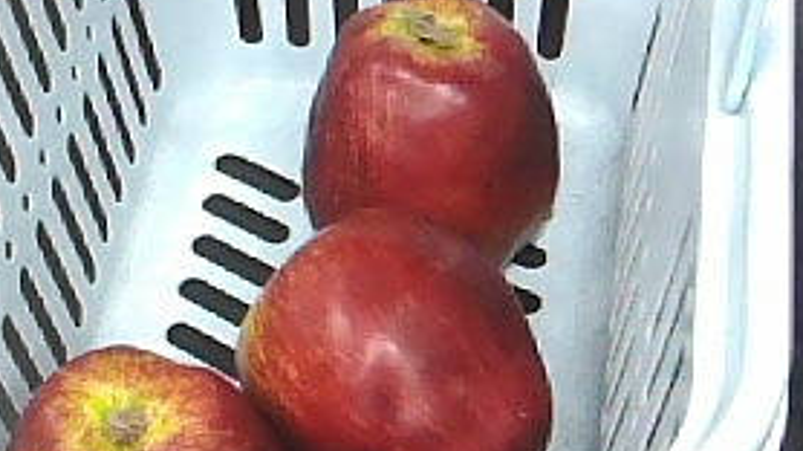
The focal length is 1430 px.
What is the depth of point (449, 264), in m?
0.36
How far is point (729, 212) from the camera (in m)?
0.27
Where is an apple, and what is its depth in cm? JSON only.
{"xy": [388, 357], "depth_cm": 34.5}
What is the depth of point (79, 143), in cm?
41.6
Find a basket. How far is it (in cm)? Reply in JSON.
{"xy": [41, 154], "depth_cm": 39.4}
